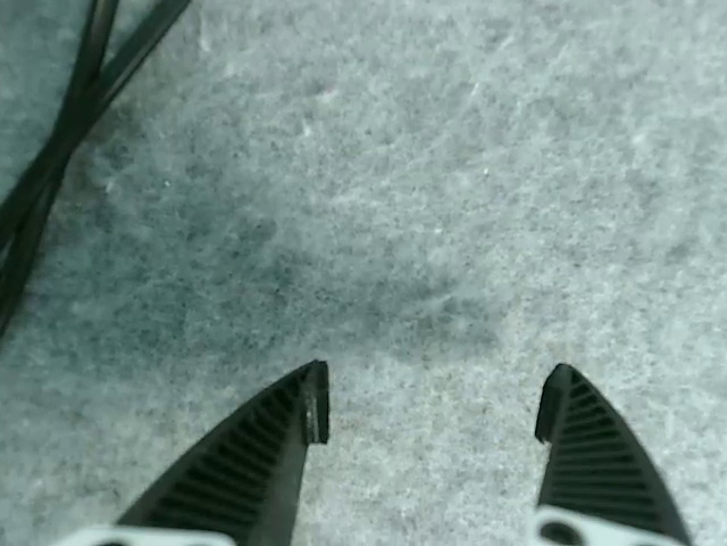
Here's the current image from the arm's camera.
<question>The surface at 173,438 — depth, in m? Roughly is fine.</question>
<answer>0.14</answer>
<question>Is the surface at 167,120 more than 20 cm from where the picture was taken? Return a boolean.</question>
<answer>False</answer>
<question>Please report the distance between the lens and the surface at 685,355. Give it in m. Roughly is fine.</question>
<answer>0.14</answer>
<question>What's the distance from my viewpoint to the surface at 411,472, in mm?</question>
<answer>143</answer>
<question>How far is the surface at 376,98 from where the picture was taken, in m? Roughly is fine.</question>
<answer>0.13</answer>
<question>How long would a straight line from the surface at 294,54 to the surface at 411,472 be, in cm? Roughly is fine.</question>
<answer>12</answer>
